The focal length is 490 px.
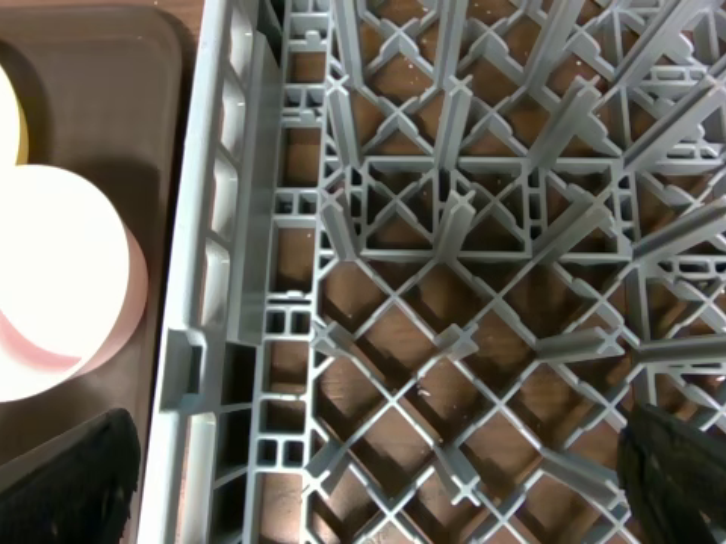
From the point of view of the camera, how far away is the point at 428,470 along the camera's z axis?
247 millimetres

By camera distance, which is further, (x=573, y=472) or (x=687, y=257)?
(x=687, y=257)

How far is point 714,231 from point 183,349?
0.221m

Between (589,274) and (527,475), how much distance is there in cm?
11.2

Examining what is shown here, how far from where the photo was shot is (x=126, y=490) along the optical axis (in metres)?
0.092

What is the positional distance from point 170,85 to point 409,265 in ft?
0.640

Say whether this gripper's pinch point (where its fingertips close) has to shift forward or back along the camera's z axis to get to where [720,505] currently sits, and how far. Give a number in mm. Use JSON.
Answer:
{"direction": "back", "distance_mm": 26}

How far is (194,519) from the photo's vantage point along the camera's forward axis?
0.201 metres

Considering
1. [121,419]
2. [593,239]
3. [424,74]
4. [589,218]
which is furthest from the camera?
[424,74]

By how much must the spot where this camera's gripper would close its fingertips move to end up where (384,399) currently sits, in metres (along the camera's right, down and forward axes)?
(0.011, 0.036, 0.174)

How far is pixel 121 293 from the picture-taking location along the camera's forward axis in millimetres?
243

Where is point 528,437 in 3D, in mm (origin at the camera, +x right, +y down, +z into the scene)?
(85, 85, 249)

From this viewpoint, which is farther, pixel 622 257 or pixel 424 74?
pixel 424 74

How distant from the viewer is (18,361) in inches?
10.52

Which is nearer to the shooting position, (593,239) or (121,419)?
(121,419)

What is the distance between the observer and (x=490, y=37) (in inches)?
11.31

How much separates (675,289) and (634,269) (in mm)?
24

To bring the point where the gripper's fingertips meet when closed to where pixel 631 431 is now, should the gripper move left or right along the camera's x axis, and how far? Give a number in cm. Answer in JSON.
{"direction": "right", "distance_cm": 5.0}

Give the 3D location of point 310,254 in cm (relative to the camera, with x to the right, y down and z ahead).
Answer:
(-3.0, -1.0, 28.7)

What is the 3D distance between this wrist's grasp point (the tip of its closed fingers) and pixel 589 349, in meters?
0.127

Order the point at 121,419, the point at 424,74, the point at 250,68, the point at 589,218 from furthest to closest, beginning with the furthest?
the point at 424,74, the point at 250,68, the point at 589,218, the point at 121,419

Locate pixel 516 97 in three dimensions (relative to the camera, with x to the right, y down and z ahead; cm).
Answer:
(9.1, -10.3, 28.7)

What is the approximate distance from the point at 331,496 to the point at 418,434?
56mm

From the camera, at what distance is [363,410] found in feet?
0.881

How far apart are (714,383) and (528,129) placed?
6.74 inches

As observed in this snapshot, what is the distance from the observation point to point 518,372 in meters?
0.267

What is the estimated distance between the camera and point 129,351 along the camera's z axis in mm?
282
